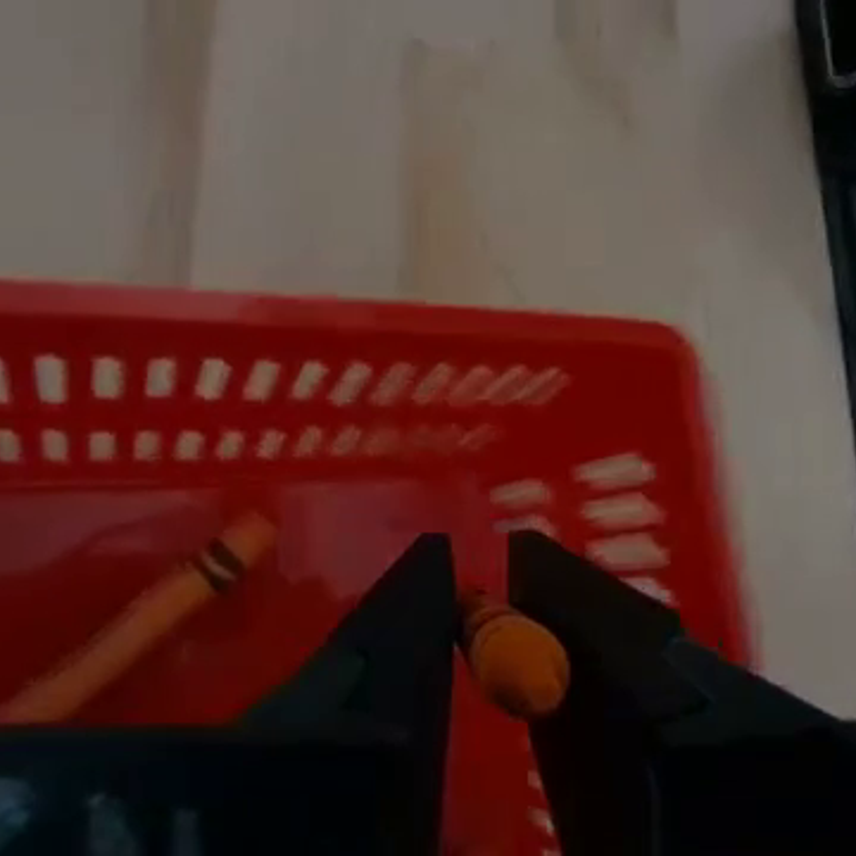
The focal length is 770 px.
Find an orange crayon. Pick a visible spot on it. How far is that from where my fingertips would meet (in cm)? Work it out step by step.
Where the fingertips would meet: pixel (490, 569), depth: about 11.0 cm
Orange crayon: pixel (505, 659), depth: about 7.3 cm
Ahead = object depth - fingertip depth = 7.3 - 11.0 = -3.7 cm
Right of the fingertips: about -0.2 cm
Down from the fingertips: about 0.2 cm
Distance = sqrt(ahead^2 + right^2 + down^2) = sqrt((-3.7)^2 + (-0.2)^2 + 0.2^2) = 3.7 cm
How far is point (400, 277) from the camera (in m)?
0.178
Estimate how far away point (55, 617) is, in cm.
13.2
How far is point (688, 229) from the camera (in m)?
0.223
